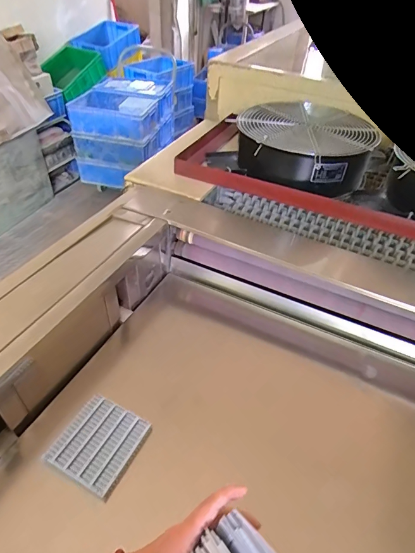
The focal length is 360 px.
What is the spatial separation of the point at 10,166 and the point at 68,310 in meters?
1.95

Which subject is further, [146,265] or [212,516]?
[146,265]

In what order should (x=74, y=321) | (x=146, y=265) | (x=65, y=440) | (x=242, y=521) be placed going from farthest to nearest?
(x=146, y=265), (x=74, y=321), (x=65, y=440), (x=242, y=521)

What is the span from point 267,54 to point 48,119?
165.6 cm

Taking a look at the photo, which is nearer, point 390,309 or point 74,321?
point 74,321

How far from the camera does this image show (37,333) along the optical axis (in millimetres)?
512

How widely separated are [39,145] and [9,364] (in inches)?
89.83

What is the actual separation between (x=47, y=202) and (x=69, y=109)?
0.61m

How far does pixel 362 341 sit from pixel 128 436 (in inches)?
17.91

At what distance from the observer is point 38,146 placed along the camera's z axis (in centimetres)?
233.3

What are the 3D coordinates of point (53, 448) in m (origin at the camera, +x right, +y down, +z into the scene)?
(-0.210, 0.235, 0.494)

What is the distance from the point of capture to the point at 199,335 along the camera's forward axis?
81.7 centimetres

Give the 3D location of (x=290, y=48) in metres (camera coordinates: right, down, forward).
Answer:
(0.286, -0.789, 1.252)

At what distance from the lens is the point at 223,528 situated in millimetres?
361

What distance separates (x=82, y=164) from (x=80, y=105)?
1.103ft

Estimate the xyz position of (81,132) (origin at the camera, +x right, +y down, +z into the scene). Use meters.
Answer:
(-0.755, -0.865, 2.174)

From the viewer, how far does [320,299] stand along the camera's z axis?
2.314 feet

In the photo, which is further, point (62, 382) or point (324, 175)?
point (324, 175)

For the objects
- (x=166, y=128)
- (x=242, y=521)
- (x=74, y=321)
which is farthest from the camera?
(x=166, y=128)

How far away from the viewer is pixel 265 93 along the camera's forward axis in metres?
1.03

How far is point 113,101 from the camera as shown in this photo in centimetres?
244.4

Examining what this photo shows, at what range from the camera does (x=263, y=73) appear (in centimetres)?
101.5

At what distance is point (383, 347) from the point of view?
0.68 metres
